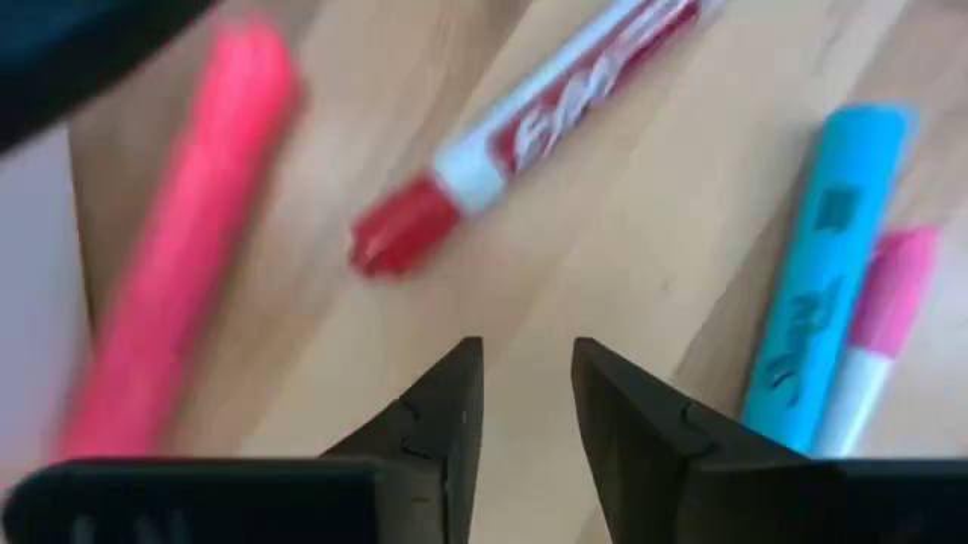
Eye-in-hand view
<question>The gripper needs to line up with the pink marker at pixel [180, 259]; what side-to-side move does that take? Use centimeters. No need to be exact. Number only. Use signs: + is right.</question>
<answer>-8</answer>
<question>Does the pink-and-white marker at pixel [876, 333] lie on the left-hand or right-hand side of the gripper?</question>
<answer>right</answer>
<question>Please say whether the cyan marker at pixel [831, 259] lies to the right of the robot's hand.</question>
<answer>Yes.</answer>
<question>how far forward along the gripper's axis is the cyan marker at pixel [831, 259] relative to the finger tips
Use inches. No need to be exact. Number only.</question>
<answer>1</answer>
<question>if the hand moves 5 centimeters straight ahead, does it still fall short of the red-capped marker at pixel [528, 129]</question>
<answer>No.</answer>
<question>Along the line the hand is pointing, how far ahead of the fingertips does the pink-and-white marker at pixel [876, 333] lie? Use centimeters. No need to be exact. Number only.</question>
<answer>2</answer>
